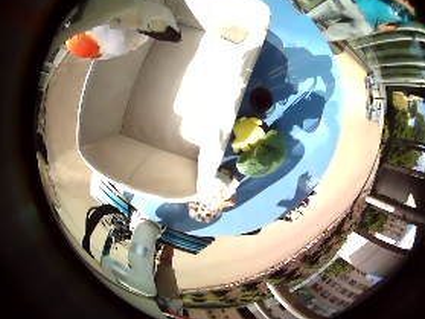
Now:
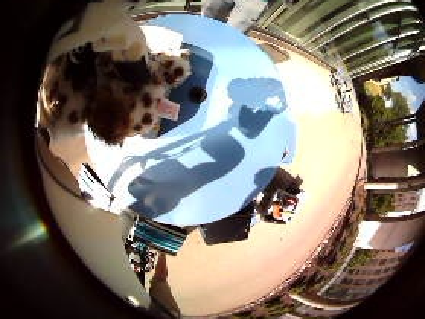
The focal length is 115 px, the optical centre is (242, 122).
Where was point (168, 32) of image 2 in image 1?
out of view
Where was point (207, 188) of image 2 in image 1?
[252, 206]
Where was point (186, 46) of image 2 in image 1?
hidden
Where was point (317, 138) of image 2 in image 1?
[341, 141]
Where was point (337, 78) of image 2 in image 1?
[372, 82]
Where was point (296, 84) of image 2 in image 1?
hidden
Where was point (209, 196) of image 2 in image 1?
[251, 213]
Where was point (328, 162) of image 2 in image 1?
[343, 167]
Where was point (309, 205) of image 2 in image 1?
[315, 205]
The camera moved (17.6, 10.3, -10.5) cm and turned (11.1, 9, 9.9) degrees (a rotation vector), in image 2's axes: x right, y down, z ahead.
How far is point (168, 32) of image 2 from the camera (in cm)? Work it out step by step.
Same point in image 1: out of view, so can't triangulate
Estimated depth ≈ 26.0 cm
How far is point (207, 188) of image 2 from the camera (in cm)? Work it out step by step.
Same point in image 1: (252, 206)
Lens distortion: too large to triangulate
Estimated depth ≈ 40.2 cm
